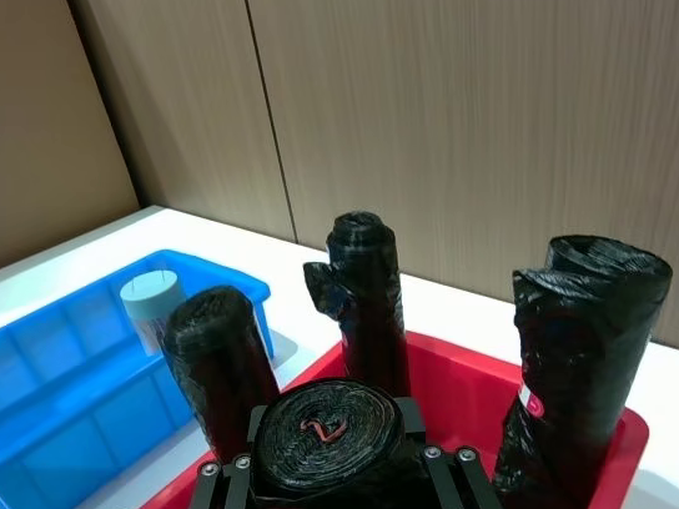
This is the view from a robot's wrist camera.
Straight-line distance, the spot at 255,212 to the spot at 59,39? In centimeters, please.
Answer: about 42.0 centimeters
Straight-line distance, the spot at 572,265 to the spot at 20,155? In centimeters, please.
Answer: about 81.5 centimeters
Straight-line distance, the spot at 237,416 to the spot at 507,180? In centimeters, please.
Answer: about 31.0 centimeters
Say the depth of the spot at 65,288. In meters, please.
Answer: about 0.651 meters
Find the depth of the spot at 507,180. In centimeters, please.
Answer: about 41.9 centimeters
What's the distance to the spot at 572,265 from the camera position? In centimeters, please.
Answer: about 20.0 centimeters
